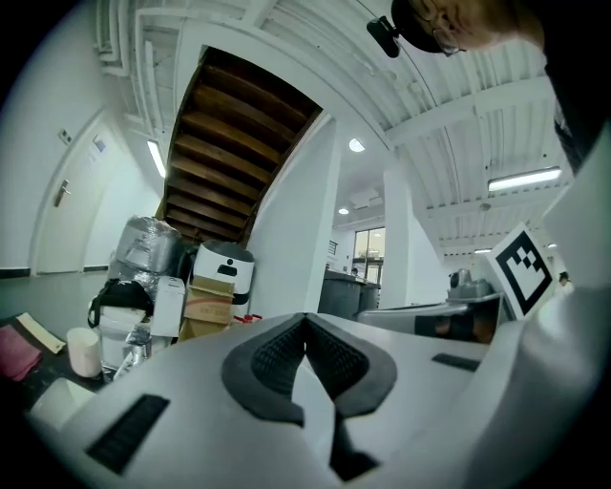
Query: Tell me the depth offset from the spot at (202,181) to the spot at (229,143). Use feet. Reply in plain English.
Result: Close to -0.8 ft.
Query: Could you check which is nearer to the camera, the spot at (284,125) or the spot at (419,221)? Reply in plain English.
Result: The spot at (284,125) sits closer.
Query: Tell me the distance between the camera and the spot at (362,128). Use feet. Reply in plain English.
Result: Around 3.7 ft.
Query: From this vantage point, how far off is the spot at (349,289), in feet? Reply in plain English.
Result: Approximately 3.6 ft.
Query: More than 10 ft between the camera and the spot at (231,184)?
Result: no
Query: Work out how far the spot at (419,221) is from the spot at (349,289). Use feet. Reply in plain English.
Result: About 9.0 ft.
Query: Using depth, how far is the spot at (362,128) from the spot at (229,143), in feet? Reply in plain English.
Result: Around 4.5 ft.
